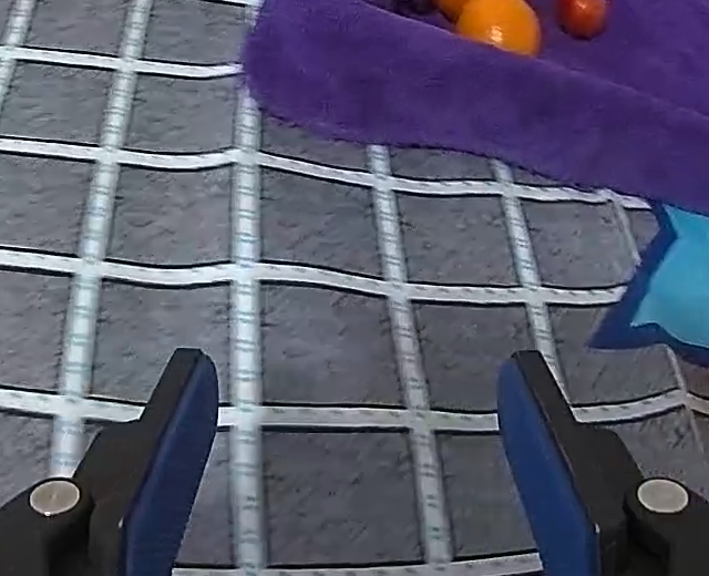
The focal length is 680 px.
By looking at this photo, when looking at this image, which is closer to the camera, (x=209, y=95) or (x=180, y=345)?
(x=180, y=345)

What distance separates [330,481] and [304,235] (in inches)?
2.74

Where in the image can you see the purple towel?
(647, 89)

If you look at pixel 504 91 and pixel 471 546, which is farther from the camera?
pixel 504 91

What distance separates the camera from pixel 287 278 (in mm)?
181

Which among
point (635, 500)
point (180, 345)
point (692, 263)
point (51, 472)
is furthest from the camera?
point (692, 263)

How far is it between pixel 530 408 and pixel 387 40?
130 mm

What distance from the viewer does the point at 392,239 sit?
19.9cm

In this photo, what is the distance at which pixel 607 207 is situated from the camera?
22.3 centimetres

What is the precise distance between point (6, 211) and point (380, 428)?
0.117m

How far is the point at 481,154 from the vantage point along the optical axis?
0.723ft

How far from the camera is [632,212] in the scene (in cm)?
22.5

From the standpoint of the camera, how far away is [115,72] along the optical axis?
8.12 inches

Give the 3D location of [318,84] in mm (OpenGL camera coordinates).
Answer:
(-11, 62, -202)

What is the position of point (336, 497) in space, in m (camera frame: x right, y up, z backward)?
(-0.004, -0.049, -0.154)

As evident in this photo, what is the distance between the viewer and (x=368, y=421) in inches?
6.55

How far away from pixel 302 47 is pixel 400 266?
72 mm

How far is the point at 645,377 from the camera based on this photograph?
190 mm
